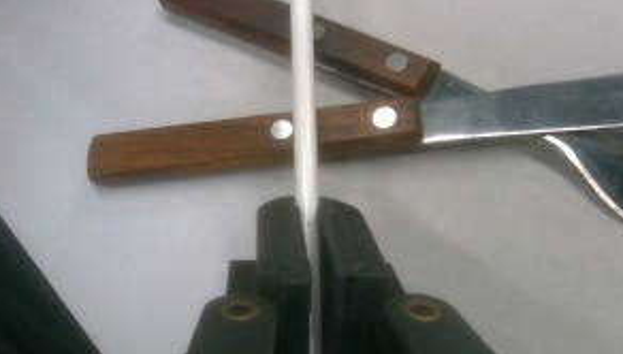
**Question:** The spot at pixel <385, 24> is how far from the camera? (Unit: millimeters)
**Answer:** 152 mm

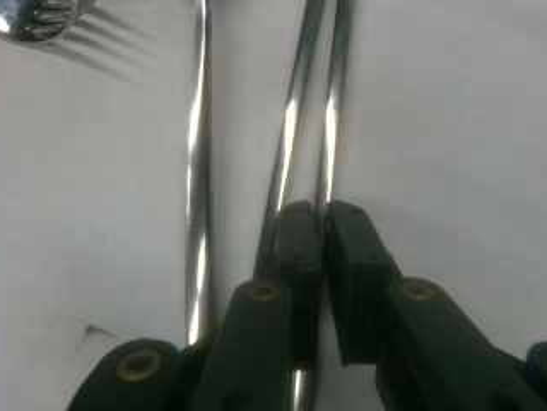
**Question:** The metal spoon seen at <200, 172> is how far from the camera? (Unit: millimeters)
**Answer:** 120 mm

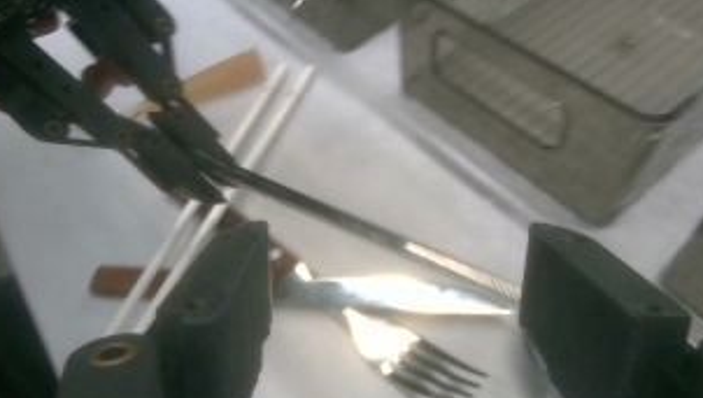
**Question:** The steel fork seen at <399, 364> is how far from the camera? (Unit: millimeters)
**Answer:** 218 mm

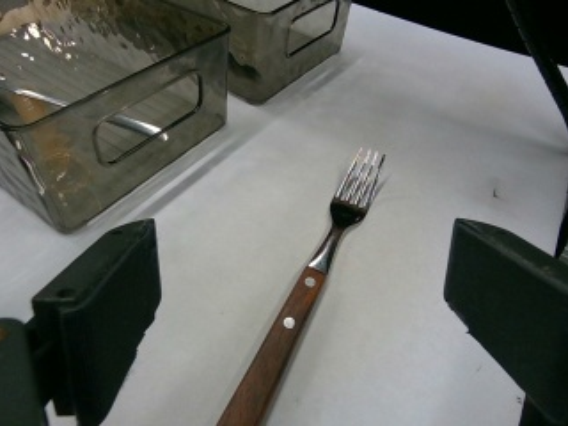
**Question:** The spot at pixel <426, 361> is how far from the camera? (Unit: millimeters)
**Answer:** 194 mm

